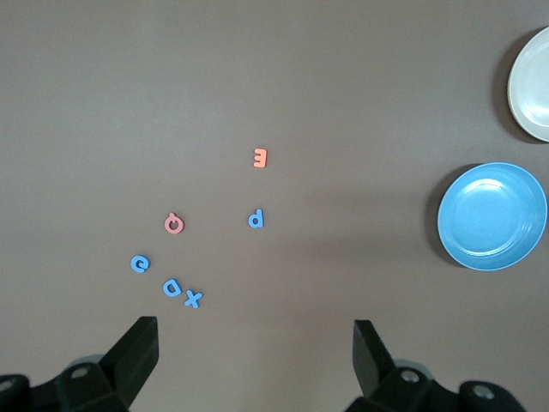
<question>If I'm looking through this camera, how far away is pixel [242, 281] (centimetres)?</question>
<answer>It's about 63.3 centimetres away.</answer>
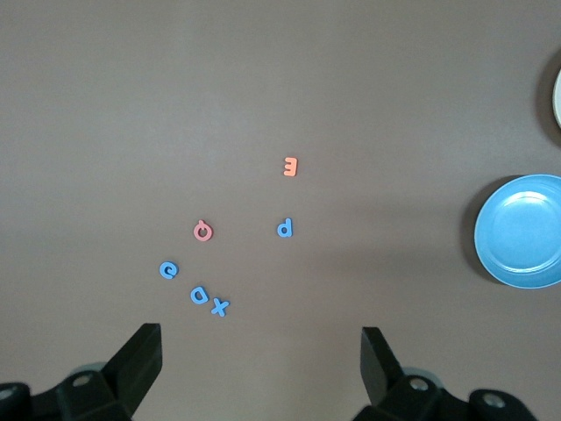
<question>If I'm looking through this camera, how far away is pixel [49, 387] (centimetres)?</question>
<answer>It's about 69.3 centimetres away.</answer>
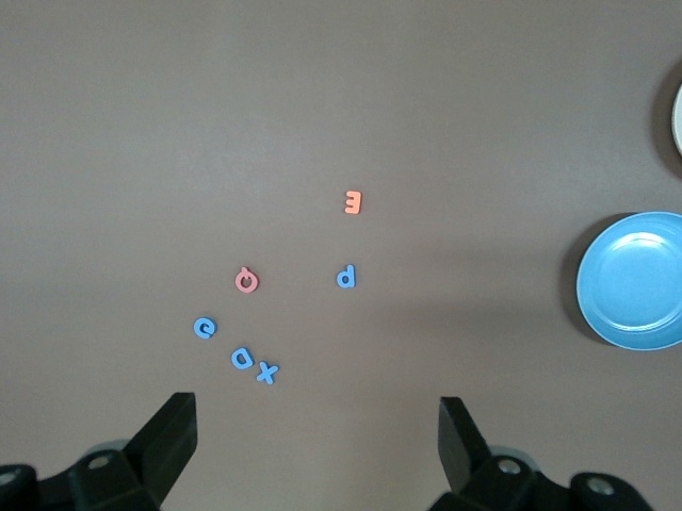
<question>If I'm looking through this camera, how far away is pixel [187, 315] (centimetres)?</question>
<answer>It's about 64.2 centimetres away.</answer>
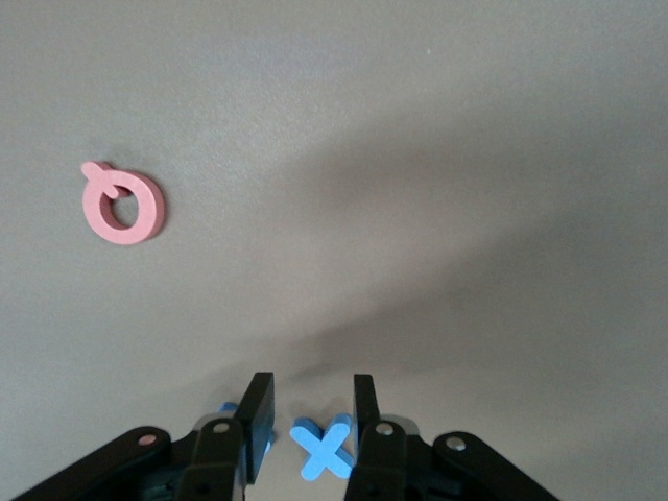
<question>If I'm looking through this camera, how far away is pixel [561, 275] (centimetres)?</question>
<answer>It's about 17.6 centimetres away.</answer>
